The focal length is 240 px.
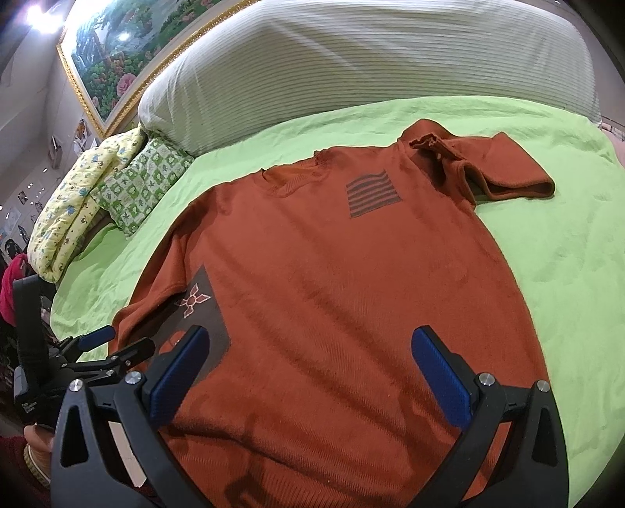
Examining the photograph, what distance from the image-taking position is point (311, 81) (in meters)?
0.405

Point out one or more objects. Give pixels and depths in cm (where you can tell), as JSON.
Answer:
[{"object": "yellow quilt", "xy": [74, 211]}, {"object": "green bedsheet", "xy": [566, 250]}, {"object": "rust-orange knit sweater", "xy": [332, 281], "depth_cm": 23.1}, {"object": "large striped white bolster", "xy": [371, 67], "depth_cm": 35.2}]

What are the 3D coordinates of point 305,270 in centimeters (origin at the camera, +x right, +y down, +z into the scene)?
(-0.7, 1.1, 25.3)

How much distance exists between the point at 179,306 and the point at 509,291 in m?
0.368

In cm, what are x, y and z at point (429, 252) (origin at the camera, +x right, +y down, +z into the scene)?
(10.9, -0.7, 20.5)

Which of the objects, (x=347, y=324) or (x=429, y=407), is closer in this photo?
(x=429, y=407)

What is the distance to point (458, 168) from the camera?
210 mm

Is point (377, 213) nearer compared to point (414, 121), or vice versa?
point (377, 213)

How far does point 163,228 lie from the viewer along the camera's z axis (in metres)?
0.483

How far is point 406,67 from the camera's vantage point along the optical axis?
33.1cm

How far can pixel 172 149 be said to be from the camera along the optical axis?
1.944ft

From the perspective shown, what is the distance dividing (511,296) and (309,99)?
510mm

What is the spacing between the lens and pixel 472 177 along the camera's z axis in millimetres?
220

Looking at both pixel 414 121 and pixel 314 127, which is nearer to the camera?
pixel 414 121

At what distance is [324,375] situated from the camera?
0.566ft

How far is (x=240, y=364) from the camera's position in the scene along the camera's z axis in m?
0.206

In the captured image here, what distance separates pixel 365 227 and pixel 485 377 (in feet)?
0.695

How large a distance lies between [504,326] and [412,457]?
0.372ft
